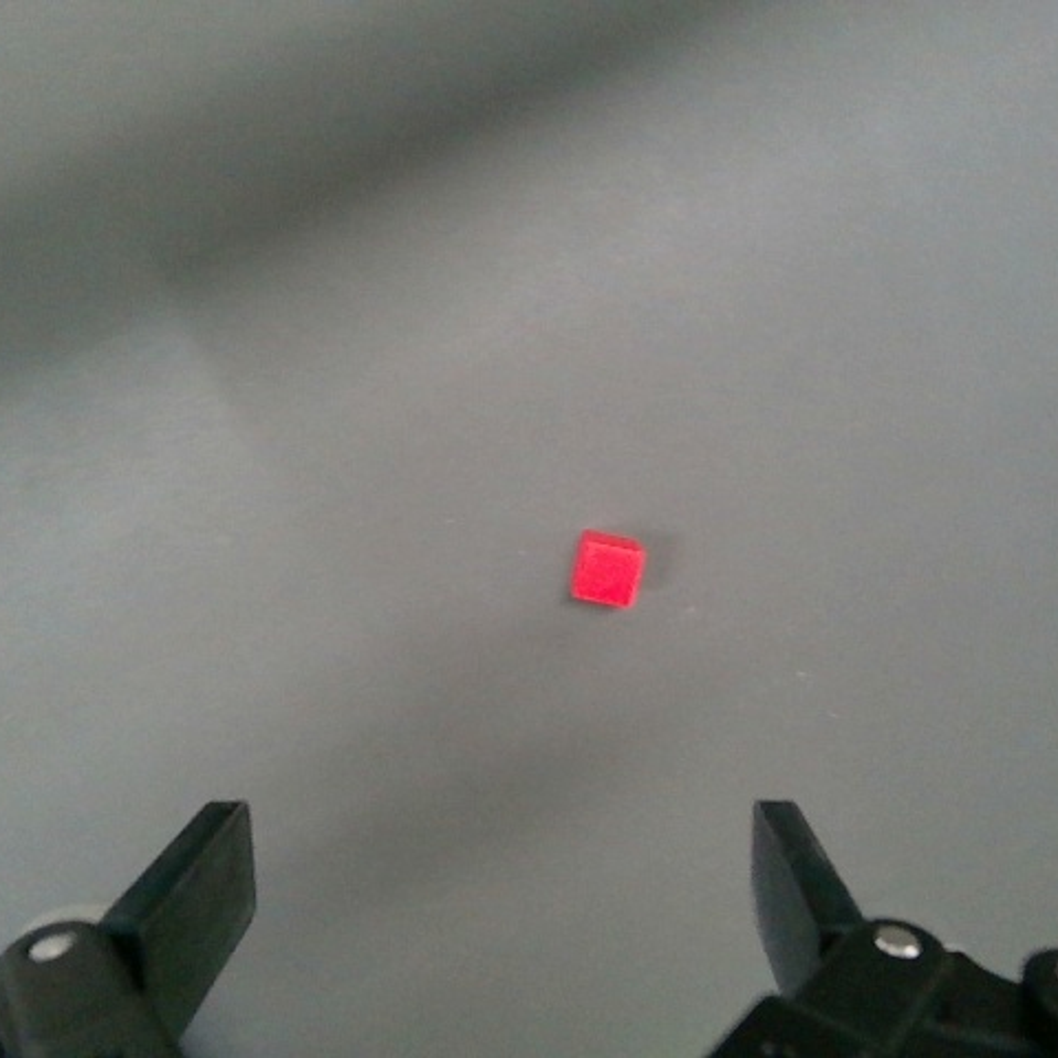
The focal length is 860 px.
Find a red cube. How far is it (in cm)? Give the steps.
Pixel: (607, 574)
Opposite edges: (601, 602), (614, 537)
Size in pixels = sqrt((614 - 601)^2 + (602 - 537)^2) = 66 px
Actual size: about 4.1 cm
Depth = focal length * actual size / size in pixels = 860 * 4.1 / 66 = 53.4 cm
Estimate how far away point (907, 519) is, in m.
0.544
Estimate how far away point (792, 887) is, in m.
0.122
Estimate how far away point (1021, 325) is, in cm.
52.5
